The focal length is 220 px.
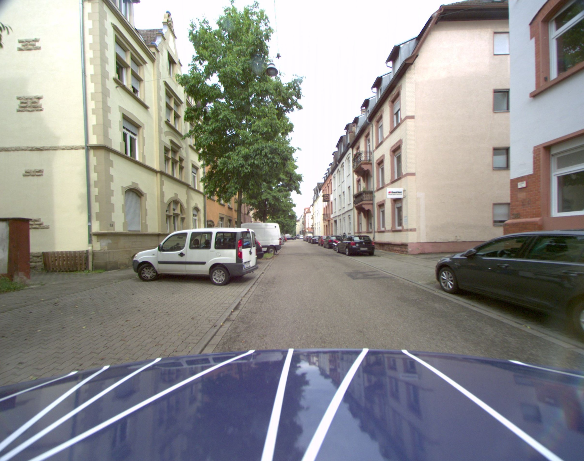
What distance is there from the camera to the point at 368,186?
20.6m

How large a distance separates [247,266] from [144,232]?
8065 millimetres

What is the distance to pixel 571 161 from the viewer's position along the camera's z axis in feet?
18.9

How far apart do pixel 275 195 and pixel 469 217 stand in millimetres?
17450

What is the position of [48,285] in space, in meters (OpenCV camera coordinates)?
(-8.19, 1.87, 7.34)

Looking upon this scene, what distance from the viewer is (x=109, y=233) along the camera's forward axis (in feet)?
31.5

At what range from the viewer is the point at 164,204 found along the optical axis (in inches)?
532

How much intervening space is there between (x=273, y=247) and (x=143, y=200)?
954cm

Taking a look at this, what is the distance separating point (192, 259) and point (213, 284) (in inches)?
40.0

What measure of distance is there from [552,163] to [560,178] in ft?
1.62

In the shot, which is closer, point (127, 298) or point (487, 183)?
point (127, 298)

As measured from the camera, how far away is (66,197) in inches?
371

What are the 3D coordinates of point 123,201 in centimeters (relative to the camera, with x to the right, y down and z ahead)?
(-804, -136, 1057)

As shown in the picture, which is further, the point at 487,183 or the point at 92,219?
the point at 487,183

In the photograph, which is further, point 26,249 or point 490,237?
point 490,237

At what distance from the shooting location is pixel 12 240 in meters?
6.17

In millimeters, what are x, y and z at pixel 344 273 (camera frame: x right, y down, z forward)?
(2180, 1785, 9113)

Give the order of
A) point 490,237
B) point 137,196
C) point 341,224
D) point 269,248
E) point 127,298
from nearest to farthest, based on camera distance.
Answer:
point 127,298 < point 137,196 < point 490,237 < point 269,248 < point 341,224

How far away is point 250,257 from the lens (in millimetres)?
7451

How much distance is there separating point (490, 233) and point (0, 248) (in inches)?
840

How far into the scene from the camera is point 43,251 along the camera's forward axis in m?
9.35

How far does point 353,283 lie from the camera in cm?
726

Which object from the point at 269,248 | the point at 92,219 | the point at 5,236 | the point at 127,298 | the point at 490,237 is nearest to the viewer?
the point at 127,298
